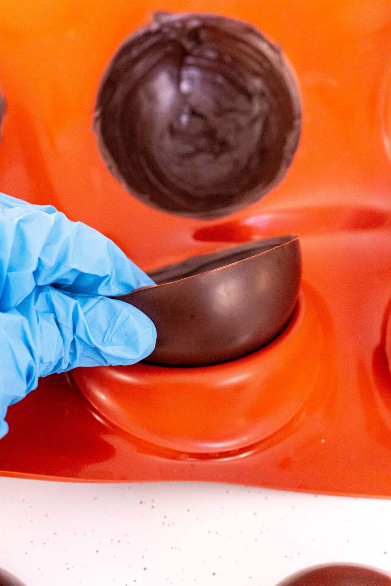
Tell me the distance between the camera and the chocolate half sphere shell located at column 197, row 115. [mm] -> about 200 millimetres
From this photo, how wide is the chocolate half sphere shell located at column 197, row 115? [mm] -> about 69 millimetres
